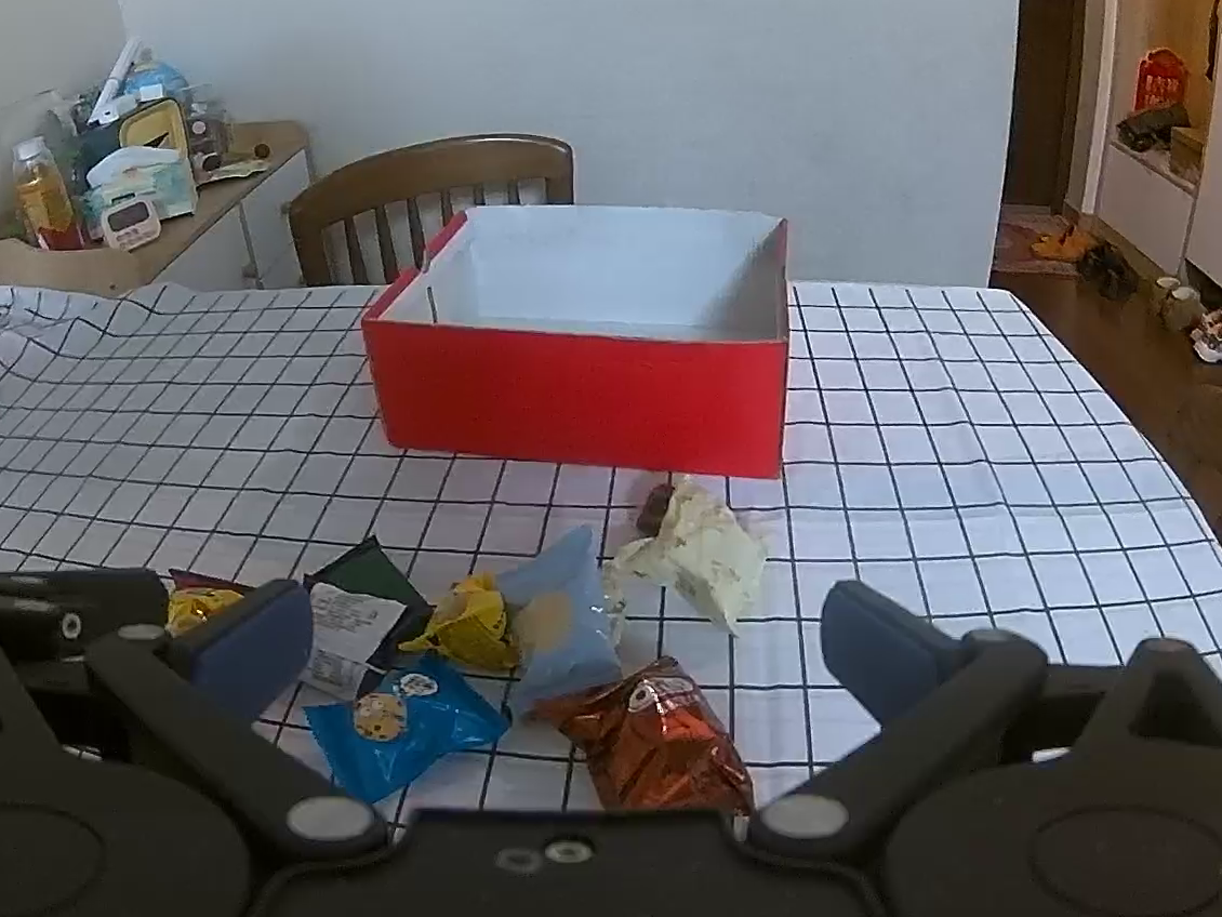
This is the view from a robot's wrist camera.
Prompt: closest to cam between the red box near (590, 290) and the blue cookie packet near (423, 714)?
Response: blue cookie packet

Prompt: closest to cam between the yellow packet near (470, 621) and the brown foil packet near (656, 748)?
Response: brown foil packet

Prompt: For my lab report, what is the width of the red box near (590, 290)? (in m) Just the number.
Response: 0.272

